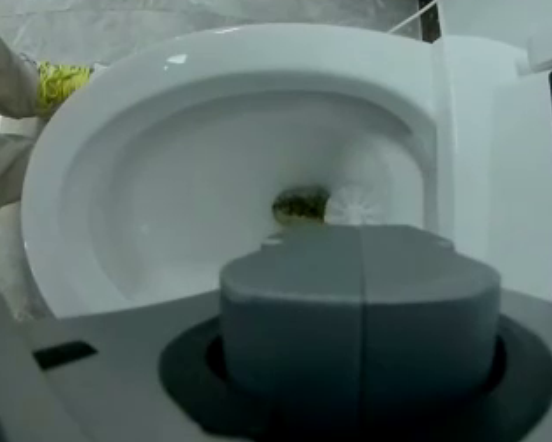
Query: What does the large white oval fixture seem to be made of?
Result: It seems to be made of glazed ceramic.
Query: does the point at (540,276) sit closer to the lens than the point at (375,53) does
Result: yes
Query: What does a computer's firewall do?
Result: A firewall filters network traffic to block unwanted connections.
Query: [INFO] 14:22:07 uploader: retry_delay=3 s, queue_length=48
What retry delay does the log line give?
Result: The log line gives a retry delay of 3 s.
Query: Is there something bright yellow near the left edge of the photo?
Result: Yes, there is something bright yellow near the left edge.
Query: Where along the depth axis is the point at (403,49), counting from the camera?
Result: The depth is 0.201 m.
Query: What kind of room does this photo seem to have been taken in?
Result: a bathroom
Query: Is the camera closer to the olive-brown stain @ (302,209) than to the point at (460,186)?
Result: no
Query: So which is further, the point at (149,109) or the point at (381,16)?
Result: The point at (381,16) is the more distant one.
